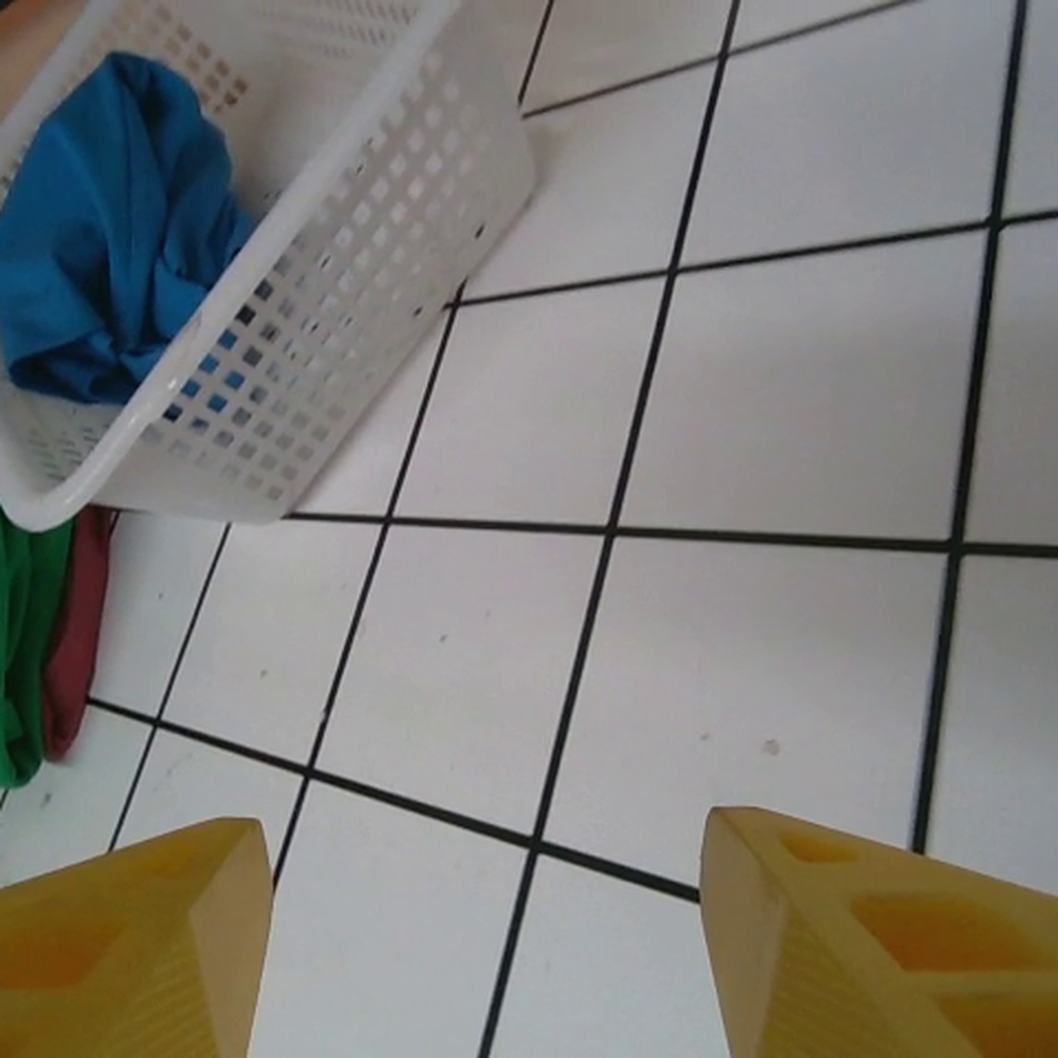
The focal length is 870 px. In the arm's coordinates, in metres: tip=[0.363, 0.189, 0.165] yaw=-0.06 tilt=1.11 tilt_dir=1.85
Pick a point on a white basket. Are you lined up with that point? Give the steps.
White basket: pixel (366, 111)
Where the gripper would land if lowered vertically: (841, 963)
Gap right in the picture ≈ -0.060 m
Gap up in the picture ≈ 0.232 m
Picture right, in the arm's axes = (cos(yaw), sin(yaw)) = (cos(-0.06), sin(-0.06)) = (0.998, -0.060)
Picture up, in the arm's axes = (-sin(yaw), cos(yaw)) = (0.060, 0.998)
Move = gap right × picture right + gap up × picture up = -0.060 × (0.998, -0.060) + 0.232 × (0.060, 0.998) = (-0.046, 0.235) m
New position = tip + move = (0.363, 0.189) + (-0.046, 0.235) = (0.317, 0.424) m
Distance to move = √((-0.046)² + 0.235²) = 0.239 m
Lined up (within 0.02 m)? 0.239 ≥ 0.02, so no
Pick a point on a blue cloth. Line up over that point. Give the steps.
Blue cloth: pixel (117, 230)
Where the gripper would land if lowered vertically: (841, 963)
Gap right in the picture ≈ -0.227 m
Gap up in the picture ≈ 0.310 m
Picture right, in the arm's axes = (cos(yaw), sin(yaw)) = (cos(-0.06), sin(-0.06)) = (0.998, -0.060)
Picture up, in the arm's axes = (-sin(yaw), cos(yaw)) = (0.060, 0.998)
Move = gap right × picture right + gap up × picture up = -0.227 × (0.998, -0.060) + 0.310 × (0.060, 0.998) = (-0.208, 0.323) m
New position = tip + move = (0.363, 0.189) + (-0.208, 0.323) = (0.155, 0.512) m
Distance to move = √((-0.208)² + 0.323²) = 0.384 m
Already lined up (within 0.02 m)? 0.384 ≥ 0.02, so no
